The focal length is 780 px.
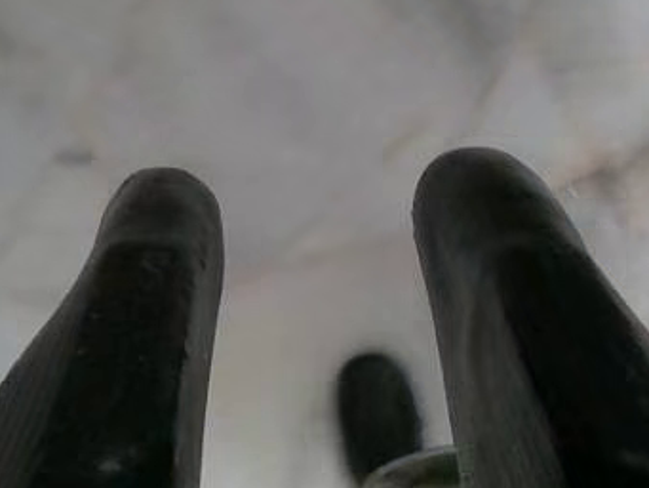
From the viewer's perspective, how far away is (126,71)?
67.5 cm

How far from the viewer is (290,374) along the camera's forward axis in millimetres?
665

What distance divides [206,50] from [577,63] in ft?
1.09

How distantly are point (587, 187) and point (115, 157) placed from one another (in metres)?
0.41

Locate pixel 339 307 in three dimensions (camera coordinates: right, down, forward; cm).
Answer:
(1.3, 5.4, 67.2)

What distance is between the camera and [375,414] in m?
0.66

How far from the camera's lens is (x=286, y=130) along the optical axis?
2.216 ft

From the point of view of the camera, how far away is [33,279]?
660 mm

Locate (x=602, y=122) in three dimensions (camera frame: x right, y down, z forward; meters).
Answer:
(0.245, -0.107, 0.693)

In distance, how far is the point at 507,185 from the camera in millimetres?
96

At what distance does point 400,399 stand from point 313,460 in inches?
3.49

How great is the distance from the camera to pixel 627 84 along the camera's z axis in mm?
697

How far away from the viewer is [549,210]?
9.7 centimetres

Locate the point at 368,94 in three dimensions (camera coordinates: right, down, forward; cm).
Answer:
(3.9, -13.2, 68.2)

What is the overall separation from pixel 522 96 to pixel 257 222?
260 mm

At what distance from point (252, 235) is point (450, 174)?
1.885 ft

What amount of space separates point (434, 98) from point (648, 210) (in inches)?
8.15

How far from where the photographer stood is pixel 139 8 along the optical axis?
0.69 metres
